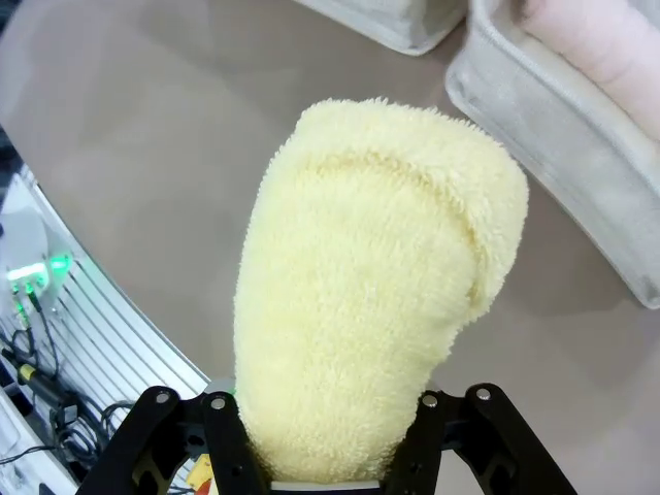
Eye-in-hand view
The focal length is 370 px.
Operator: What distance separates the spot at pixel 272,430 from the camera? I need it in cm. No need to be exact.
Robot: 9
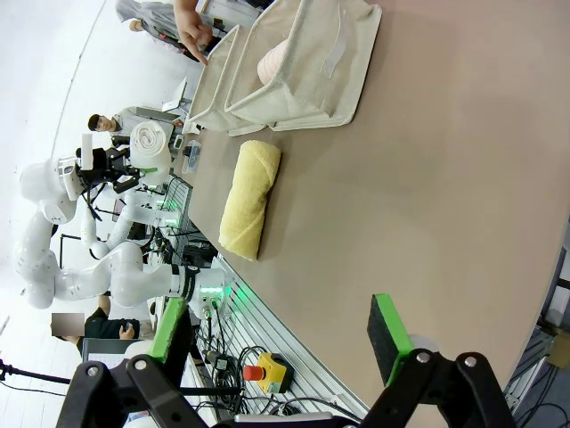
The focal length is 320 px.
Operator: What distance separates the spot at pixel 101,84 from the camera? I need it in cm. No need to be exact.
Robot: 399
